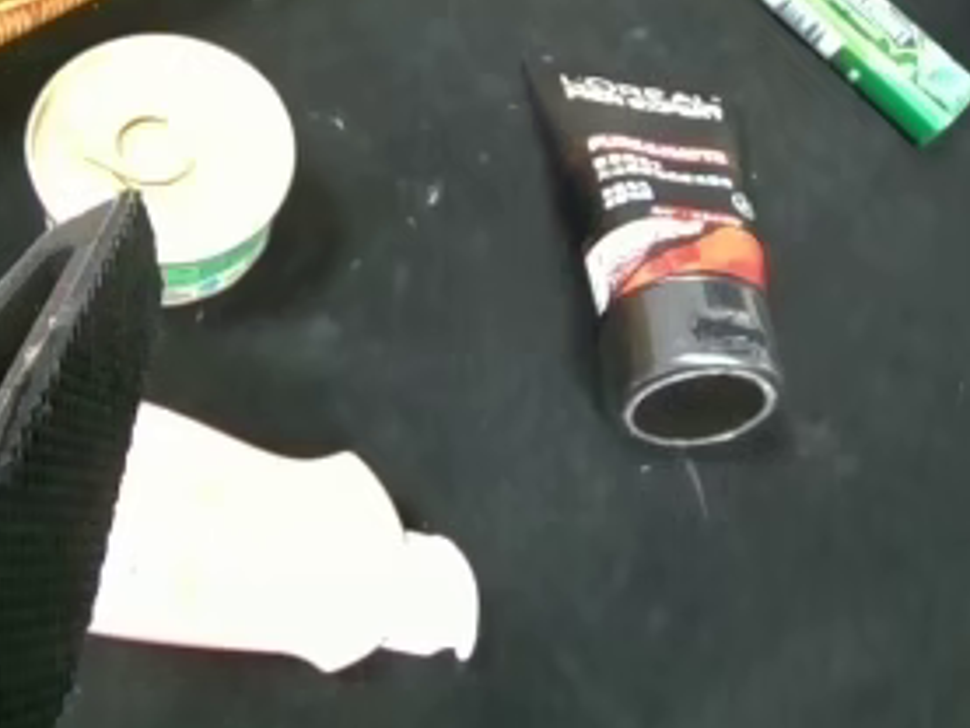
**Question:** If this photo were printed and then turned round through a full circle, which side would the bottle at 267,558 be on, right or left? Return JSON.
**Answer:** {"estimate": "left"}

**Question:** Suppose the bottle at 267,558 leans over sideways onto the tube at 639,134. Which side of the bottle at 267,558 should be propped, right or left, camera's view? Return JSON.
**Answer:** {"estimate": "right"}

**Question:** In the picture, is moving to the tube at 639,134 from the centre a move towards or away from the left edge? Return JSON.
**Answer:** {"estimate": "away from"}

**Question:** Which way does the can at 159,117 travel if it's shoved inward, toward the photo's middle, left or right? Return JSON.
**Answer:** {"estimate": "right"}

